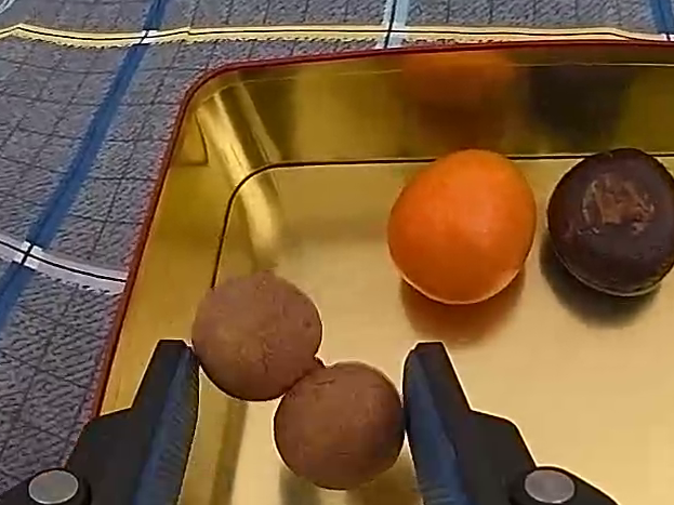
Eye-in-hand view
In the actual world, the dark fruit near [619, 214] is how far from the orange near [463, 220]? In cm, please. approx. 4.1 centimetres
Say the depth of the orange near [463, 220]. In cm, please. approx. 15.3 centimetres
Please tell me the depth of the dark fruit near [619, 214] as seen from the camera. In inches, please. approx. 6.0 inches
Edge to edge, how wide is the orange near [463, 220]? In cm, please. approx. 3.8 centimetres
